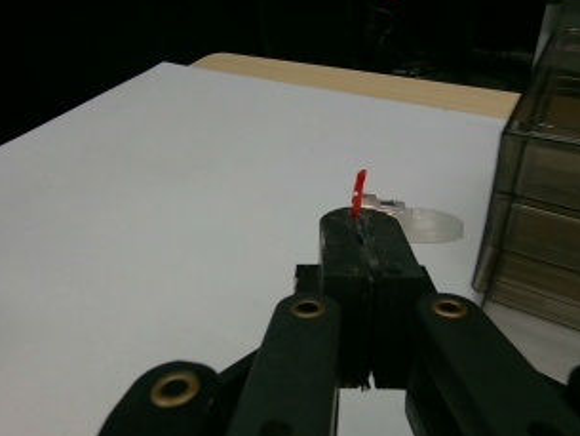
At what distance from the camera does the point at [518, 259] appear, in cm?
19.5

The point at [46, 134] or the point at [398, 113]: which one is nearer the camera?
point at [398, 113]

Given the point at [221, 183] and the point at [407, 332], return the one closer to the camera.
point at [407, 332]

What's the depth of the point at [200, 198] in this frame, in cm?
33.2

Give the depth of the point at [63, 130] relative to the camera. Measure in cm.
46.9

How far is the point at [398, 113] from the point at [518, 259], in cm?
22.7

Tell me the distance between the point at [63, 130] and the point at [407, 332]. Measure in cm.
49.0

